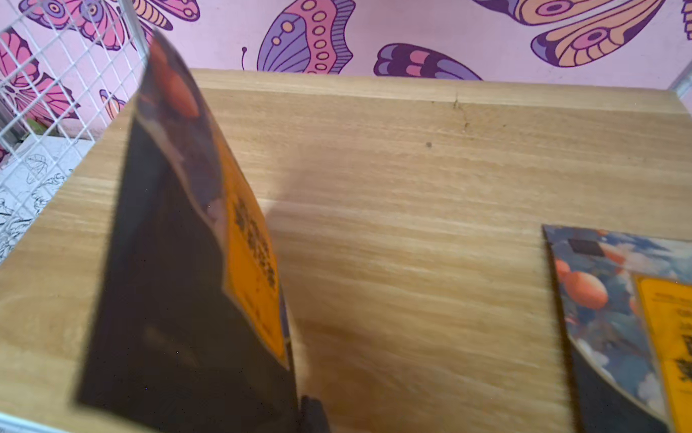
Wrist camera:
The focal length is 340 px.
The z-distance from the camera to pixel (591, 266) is 5.2 inches.
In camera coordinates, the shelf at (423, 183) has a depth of 6.5 inches.
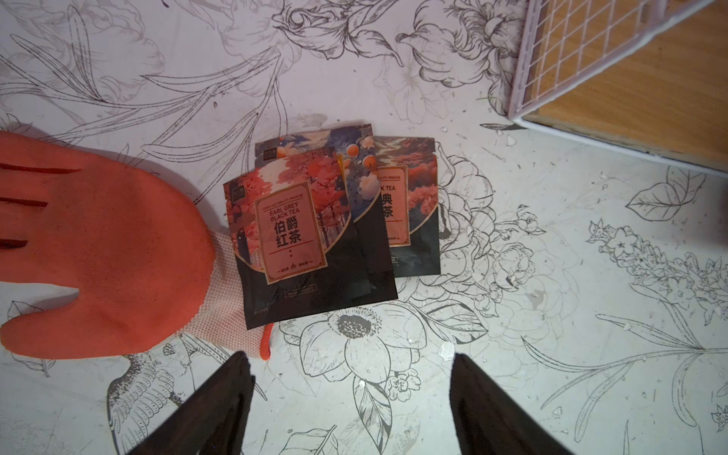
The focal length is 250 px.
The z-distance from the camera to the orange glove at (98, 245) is 6.0 inches.
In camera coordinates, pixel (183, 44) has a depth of 6.8 inches.
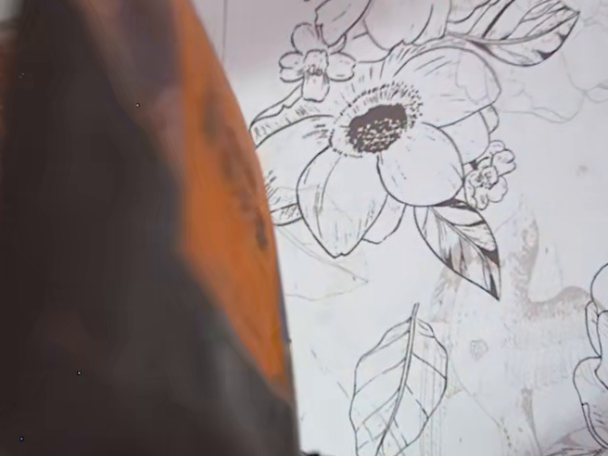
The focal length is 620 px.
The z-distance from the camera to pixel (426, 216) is 8.9 inches.
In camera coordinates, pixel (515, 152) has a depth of 9.2 inches.
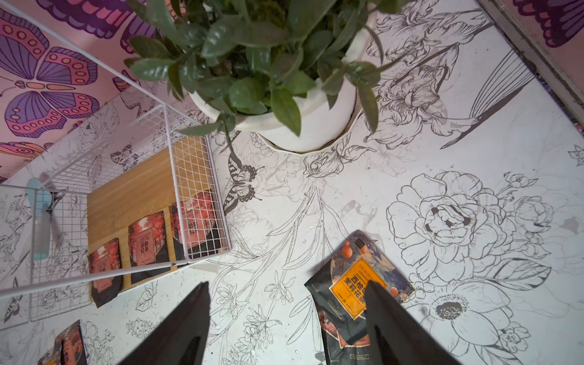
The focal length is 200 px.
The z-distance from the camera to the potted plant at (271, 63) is 4.3 inches.
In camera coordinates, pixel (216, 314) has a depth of 11.4 inches.
